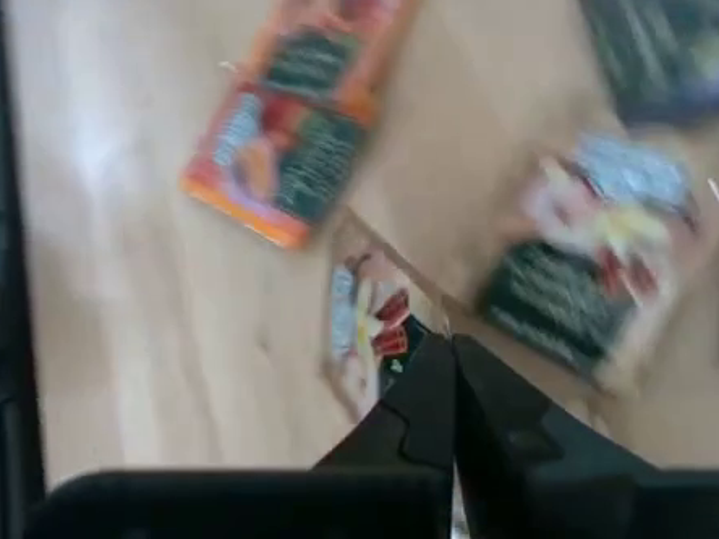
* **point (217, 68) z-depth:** 9.9 inches
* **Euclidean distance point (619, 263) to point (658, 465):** 2.2 inches
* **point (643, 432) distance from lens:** 5.3 inches
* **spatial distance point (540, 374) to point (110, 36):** 11.4 inches
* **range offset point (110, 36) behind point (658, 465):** 6.7 inches
